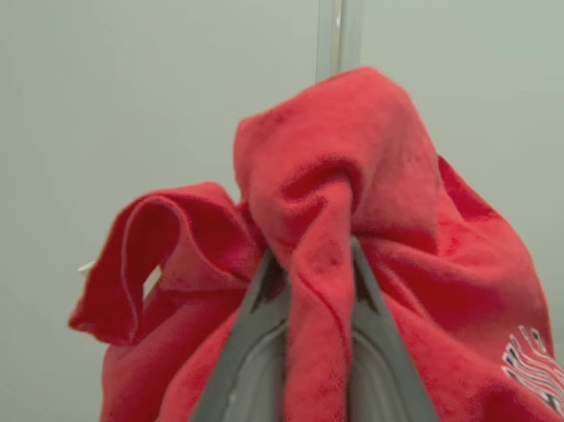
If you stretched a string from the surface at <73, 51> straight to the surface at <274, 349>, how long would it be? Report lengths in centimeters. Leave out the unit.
66.5
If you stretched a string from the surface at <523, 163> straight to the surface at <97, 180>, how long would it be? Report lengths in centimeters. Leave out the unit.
88.6
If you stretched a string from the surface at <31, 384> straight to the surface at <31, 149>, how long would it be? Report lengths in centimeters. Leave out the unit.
33.9
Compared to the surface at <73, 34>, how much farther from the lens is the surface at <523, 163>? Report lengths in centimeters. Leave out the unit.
40.5
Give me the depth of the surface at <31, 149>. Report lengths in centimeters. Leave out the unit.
63.1
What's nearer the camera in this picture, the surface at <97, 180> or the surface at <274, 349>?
surface at <274, 349>
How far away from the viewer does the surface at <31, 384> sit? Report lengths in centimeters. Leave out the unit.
67.5
